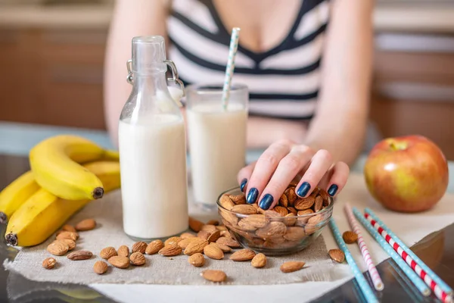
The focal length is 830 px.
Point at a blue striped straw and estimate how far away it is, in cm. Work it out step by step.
Position in the image: (393, 254)
Endpoints: (353, 207), (429, 295)
Span in the image = √((429 − 353)² + (295 − 207)²) = 116 px
Physical span ≈ 11.3 cm
Distance from the camera = focal length × physical span / span in the image = 830 × 11.3 / 116 = 80.9 cm
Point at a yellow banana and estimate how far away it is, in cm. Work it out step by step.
Position in the image: (54, 208)
Endpoints: (7, 240), (119, 166)
Span in the image = √((119 − 7)² + (240 − 166)²) = 134 px
Physical span ≈ 14.8 cm
Distance from the camera = focal length × physical span / span in the image = 830 × 14.8 / 134 = 91.7 cm
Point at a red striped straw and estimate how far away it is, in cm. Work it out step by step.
Position in the image: (364, 249)
Endpoints: (346, 203), (380, 289)
Span in the image = √((380 − 346)² + (289 − 203)²) = 92 px
Physical span ≈ 9.3 cm
Distance from the camera = focal length × physical span / span in the image = 830 × 9.3 / 92 = 83.9 cm
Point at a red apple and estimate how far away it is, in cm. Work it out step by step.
Position in the image: (406, 173)
Endpoints: (364, 167), (448, 179)
Span in the image = √((448 − 364)² + (179 − 167)²) = 85 px
Physical span ≈ 10.0 cm
Distance from the camera = focal length × physical span / span in the image = 830 × 10.0 / 85 = 97.6 cm
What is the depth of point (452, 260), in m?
0.849
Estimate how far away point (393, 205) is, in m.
0.992
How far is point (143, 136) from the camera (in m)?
0.889
